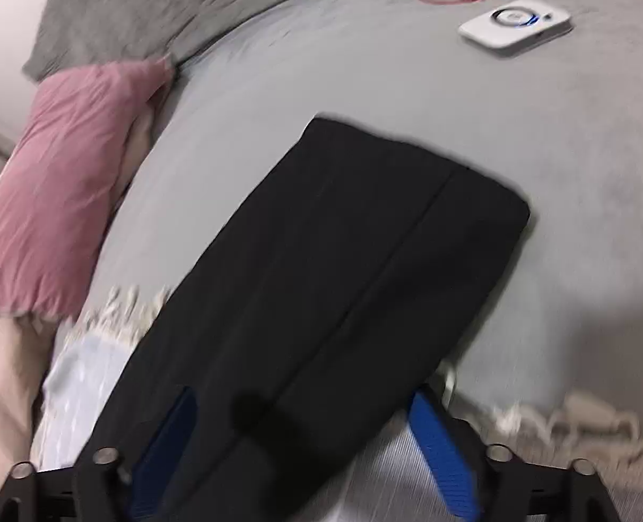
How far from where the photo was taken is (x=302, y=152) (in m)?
0.200

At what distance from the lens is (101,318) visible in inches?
12.23

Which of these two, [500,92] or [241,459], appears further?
[500,92]

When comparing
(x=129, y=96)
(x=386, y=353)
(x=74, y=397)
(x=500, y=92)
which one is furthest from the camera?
(x=129, y=96)

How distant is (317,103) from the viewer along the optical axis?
0.242 m

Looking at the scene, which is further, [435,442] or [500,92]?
[500,92]

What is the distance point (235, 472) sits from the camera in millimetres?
111

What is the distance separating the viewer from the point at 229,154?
29.1cm

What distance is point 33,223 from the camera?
0.391 metres

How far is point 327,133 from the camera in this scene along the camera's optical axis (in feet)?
0.640

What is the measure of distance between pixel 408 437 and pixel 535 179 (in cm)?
11.6

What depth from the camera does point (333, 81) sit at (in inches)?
9.70

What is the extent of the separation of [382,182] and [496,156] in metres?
0.057

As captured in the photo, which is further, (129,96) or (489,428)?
(129,96)

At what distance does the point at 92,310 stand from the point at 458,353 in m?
0.427

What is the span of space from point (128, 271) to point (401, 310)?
1.037 ft

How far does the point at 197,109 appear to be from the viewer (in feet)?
1.537

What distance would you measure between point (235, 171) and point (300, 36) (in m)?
0.259

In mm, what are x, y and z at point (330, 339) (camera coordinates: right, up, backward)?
(4, -29, -120)

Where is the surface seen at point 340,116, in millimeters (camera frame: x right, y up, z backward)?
(14, 101, -212)

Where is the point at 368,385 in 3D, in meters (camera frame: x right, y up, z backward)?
(0.017, -0.043, -0.108)

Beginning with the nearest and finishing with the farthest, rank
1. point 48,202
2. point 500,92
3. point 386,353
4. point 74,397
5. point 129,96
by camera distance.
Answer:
point 386,353, point 500,92, point 74,397, point 48,202, point 129,96

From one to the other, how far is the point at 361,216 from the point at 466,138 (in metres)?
0.069
